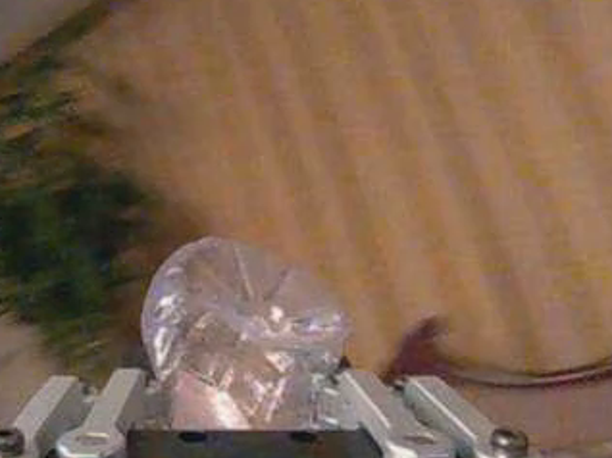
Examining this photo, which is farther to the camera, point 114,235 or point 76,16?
point 76,16

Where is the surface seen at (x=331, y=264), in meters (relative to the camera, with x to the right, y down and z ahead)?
(0.080, 0.115, 2.534)

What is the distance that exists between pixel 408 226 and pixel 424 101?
1.274 feet

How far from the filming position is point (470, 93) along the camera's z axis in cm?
228.7

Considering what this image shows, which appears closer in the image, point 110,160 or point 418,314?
point 418,314

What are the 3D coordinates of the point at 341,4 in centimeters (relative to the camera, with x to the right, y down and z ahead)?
(11.2, -72.0, 241.9)

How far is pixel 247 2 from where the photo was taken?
256.3cm

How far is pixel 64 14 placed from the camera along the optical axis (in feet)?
9.073

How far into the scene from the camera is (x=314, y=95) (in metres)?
2.493

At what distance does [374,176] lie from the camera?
244.3 cm

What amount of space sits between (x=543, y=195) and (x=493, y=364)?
1.716 ft

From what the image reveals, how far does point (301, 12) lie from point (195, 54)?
1.434 ft

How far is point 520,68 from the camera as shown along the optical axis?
2219 millimetres

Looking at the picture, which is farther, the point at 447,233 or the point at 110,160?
the point at 110,160

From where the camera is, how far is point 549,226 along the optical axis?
2.250 m

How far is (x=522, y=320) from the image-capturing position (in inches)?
91.31

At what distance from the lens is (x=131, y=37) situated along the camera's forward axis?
278.9 centimetres

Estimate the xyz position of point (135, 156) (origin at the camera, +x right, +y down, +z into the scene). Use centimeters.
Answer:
(-65.7, -27.9, 284.5)

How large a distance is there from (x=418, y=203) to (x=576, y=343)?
59.0 cm

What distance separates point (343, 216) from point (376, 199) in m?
0.126

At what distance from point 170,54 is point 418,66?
3.057 feet
